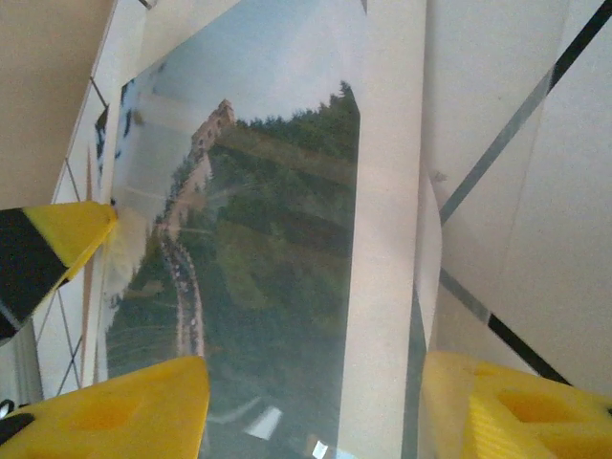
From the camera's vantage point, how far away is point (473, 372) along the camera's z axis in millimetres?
78

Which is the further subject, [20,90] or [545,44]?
[20,90]

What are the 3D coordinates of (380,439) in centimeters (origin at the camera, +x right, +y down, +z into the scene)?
(2.5, 7.0, 12.8)

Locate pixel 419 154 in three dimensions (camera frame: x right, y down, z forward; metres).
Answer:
(0.039, -0.027, 0.128)

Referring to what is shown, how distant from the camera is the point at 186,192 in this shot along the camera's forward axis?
0.23 metres

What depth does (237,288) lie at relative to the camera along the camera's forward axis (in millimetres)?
189

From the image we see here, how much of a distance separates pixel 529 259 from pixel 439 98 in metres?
0.06

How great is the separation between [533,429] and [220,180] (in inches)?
7.18

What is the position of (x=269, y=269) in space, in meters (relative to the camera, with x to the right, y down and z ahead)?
(-0.017, 0.016, 0.174)

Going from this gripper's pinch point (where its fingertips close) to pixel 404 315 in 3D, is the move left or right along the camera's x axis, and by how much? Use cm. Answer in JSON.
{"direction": "right", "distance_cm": 3.1}

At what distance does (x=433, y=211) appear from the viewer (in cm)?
12.3

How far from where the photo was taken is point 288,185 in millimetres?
170

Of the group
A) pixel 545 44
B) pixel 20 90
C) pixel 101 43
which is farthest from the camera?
pixel 20 90

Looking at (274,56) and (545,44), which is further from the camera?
(274,56)

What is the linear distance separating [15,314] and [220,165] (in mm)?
122

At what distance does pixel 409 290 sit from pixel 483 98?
0.07 meters

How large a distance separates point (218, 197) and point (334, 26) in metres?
0.10

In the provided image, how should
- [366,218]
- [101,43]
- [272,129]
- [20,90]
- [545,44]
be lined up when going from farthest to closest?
[20,90]
[101,43]
[272,129]
[366,218]
[545,44]

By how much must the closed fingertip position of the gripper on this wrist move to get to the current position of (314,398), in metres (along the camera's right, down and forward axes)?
(0.001, 0.031, 0.057)

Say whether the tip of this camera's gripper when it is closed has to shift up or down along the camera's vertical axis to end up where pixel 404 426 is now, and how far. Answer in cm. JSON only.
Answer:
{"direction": "down", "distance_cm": 2.8}

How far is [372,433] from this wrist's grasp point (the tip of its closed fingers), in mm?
55

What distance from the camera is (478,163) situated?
0.12 metres

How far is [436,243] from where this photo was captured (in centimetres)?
12.1

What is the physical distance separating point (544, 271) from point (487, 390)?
48 millimetres

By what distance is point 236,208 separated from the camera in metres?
0.20

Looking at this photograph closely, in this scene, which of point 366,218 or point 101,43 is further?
point 101,43

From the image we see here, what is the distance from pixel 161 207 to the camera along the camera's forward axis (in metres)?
0.26
